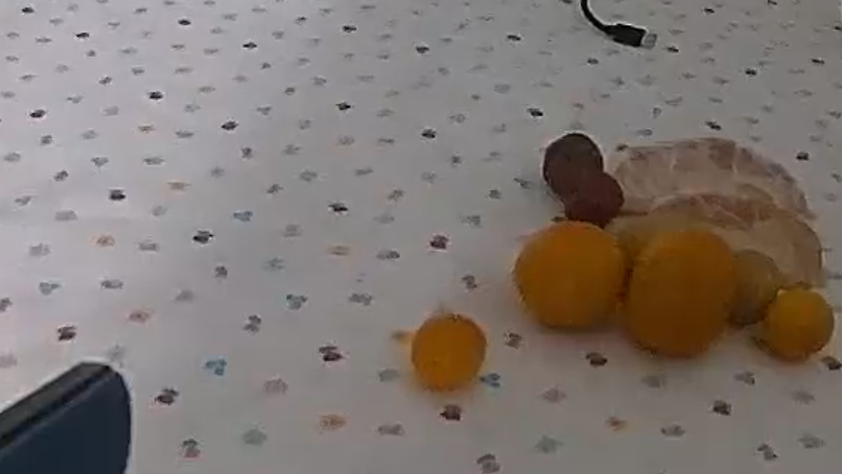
the small orange fruit at [573, 268] aperture needed	3.8 centimetres
camera-to-dotted cloth distance	44.2 centimetres
